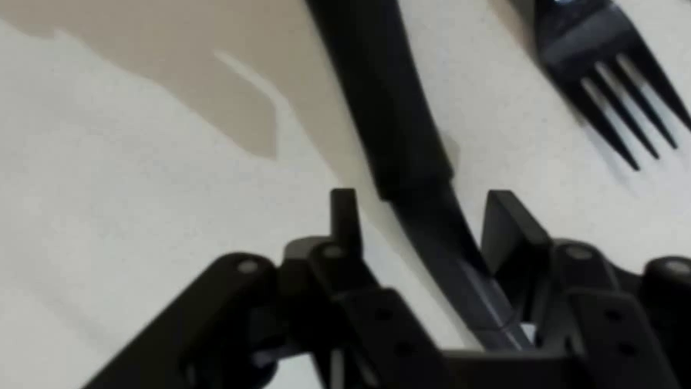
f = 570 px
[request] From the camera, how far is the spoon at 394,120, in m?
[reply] 0.165 metres
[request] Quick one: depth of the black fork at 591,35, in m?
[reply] 0.152 metres
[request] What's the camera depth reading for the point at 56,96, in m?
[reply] 0.197 metres
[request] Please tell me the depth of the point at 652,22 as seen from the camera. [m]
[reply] 0.153 metres
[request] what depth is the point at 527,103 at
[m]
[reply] 0.167 metres
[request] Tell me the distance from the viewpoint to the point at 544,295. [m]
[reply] 0.131 metres
